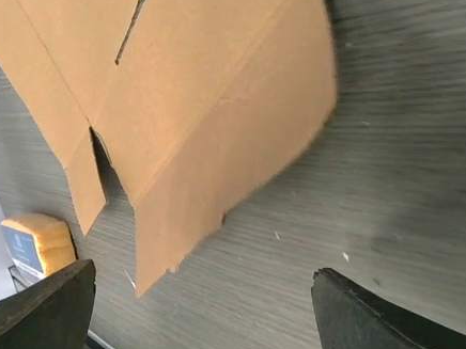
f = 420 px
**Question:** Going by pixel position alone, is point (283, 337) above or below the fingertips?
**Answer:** Below.

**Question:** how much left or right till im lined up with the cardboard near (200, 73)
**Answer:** 0.002 m left.

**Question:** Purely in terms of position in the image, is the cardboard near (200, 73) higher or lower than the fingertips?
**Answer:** Higher.

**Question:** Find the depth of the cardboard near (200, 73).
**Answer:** Around 0.188 m.

